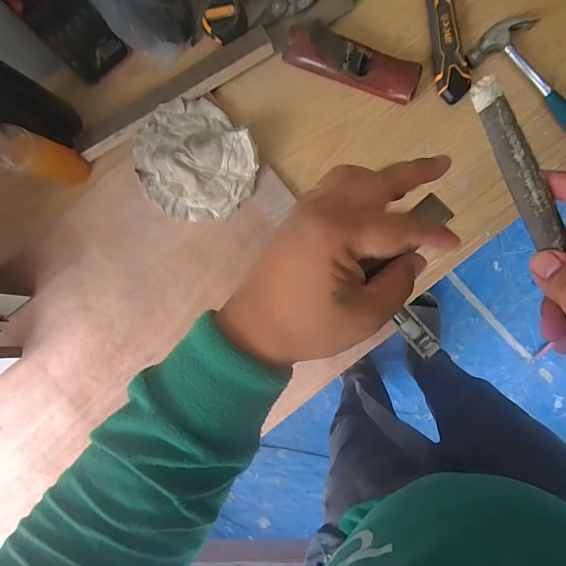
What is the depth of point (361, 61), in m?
0.484
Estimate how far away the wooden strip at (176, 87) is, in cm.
52.8
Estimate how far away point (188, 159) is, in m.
0.512
